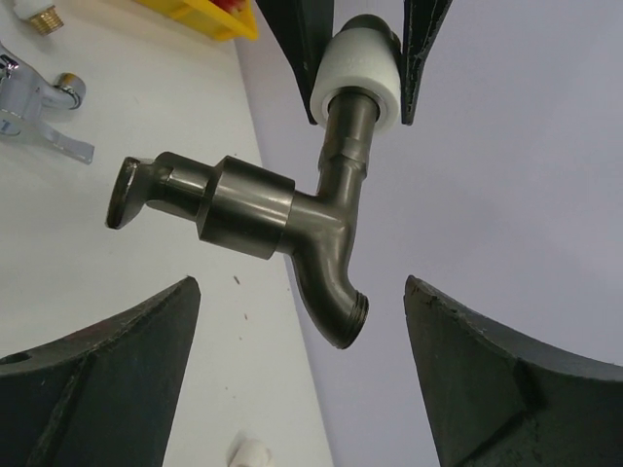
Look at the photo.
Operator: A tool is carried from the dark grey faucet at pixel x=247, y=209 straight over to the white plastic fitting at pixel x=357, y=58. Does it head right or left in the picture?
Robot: Right
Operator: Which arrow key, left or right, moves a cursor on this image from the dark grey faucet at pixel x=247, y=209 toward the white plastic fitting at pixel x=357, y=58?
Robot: Right
